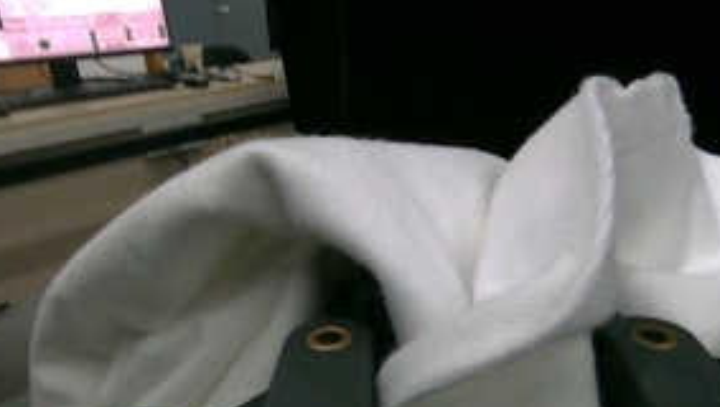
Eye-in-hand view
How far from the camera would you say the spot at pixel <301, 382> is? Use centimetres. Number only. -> 6.6
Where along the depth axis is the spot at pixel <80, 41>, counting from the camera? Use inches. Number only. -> 69.3
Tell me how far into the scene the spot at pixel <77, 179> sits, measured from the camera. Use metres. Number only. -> 1.395
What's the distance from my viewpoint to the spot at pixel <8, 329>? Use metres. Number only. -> 1.777
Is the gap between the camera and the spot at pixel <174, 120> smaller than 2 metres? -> yes
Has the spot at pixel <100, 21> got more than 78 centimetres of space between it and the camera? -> yes
